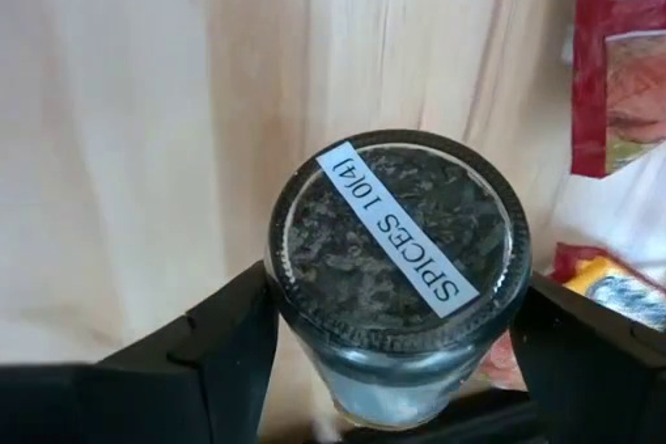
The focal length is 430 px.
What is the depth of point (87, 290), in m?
0.175
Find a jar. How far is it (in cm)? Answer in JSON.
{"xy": [397, 259], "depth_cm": 8.3}
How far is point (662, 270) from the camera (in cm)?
33.2
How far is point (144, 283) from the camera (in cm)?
18.3
